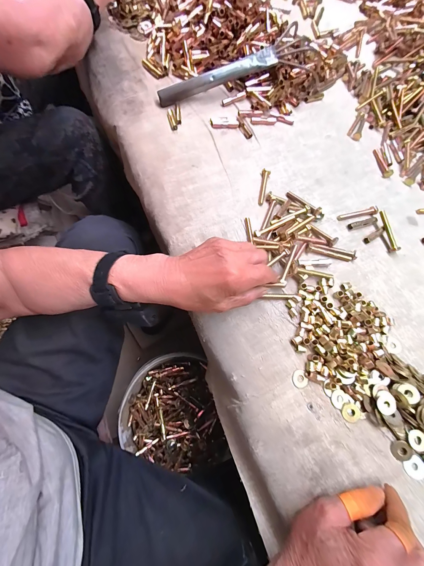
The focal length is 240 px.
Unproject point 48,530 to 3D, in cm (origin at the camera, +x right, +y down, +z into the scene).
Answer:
(-18.2, 27.5, 26.8)

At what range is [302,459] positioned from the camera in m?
0.27

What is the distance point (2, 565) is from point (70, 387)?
0.583ft

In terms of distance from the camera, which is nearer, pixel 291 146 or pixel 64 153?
pixel 291 146

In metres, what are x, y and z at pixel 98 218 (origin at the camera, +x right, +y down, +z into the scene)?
(-0.175, -0.099, 0.372)

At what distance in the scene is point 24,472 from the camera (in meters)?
0.25

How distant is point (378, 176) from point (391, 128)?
141 mm

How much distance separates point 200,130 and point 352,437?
51.0 centimetres

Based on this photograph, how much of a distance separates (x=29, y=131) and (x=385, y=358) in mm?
709

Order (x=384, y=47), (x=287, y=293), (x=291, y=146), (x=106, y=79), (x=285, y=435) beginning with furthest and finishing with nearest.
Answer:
(x=384, y=47) → (x=106, y=79) → (x=291, y=146) → (x=287, y=293) → (x=285, y=435)

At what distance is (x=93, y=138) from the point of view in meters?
0.52

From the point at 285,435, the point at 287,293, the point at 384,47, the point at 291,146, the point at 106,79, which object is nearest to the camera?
the point at 285,435

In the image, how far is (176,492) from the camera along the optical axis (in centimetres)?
38.8

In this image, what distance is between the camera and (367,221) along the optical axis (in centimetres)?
37.4

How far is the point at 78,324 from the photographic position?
0.35 m

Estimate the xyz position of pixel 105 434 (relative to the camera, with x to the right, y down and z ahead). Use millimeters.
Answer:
(-199, 283, 451)

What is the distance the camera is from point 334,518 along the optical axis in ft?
0.76

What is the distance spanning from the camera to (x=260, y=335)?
313 mm

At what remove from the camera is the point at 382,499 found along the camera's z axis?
24.0 centimetres

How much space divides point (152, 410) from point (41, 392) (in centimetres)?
27.4

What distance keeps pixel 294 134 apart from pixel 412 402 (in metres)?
0.46

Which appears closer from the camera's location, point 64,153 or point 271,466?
point 271,466

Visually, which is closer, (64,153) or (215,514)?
(215,514)
